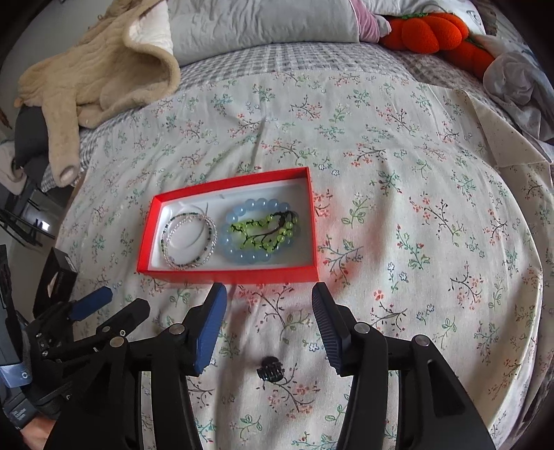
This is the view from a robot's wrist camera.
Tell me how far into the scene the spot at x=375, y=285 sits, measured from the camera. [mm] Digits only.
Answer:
178
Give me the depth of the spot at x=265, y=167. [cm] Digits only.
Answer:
26.6
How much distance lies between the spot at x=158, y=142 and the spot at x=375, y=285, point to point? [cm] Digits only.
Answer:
48.7
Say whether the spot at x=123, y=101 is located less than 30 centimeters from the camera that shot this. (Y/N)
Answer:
N
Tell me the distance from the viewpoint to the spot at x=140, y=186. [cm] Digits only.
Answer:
31.9
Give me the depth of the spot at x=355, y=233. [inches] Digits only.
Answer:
8.2
